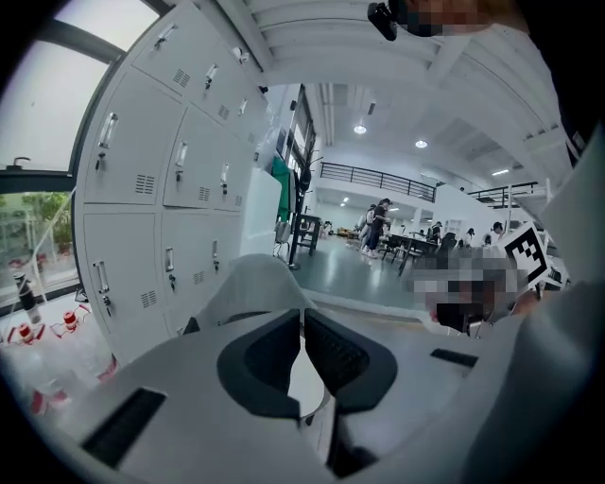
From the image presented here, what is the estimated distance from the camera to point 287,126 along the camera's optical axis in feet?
7.198

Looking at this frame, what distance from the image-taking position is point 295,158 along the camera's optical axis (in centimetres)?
378.4

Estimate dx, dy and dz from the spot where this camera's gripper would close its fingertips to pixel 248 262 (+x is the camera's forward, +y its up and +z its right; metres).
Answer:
(0.505, -0.046, -0.245)

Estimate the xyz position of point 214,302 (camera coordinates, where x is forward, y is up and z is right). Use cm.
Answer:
(48.7, -24.4, -34.2)

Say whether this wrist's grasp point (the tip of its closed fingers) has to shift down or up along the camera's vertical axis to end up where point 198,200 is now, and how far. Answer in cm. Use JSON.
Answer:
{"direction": "up", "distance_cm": 24.2}

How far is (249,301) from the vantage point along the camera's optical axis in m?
0.612

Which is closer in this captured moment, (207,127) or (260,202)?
(207,127)

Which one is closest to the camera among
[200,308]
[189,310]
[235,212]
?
[200,308]

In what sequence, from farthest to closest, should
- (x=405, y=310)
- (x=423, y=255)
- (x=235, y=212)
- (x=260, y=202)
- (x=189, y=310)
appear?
1. (x=423, y=255)
2. (x=405, y=310)
3. (x=260, y=202)
4. (x=235, y=212)
5. (x=189, y=310)

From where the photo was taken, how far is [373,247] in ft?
11.620

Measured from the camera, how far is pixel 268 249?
4.567 feet

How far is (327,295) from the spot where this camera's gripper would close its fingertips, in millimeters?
1403

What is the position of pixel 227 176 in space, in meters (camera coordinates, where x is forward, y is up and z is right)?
(0.732, 0.369, -0.424)

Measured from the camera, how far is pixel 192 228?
590 millimetres

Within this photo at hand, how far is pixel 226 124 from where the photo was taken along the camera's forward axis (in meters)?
0.588

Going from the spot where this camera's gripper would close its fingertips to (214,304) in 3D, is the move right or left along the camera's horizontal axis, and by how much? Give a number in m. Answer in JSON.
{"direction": "left", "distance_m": 0.350}

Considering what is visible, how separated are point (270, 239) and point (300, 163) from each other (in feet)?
12.267

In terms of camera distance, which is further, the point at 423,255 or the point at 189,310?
the point at 423,255

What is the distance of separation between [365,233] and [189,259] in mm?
3945

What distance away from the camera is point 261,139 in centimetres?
93.5

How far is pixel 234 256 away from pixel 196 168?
0.652 meters

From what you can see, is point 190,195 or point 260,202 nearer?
point 190,195

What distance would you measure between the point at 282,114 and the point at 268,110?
1.417m

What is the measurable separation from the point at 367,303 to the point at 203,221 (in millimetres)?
1554

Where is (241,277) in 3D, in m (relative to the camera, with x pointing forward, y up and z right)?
(0.594, -0.165, -0.262)

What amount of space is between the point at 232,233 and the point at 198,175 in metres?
0.447

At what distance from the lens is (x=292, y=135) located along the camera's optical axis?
10.254 feet
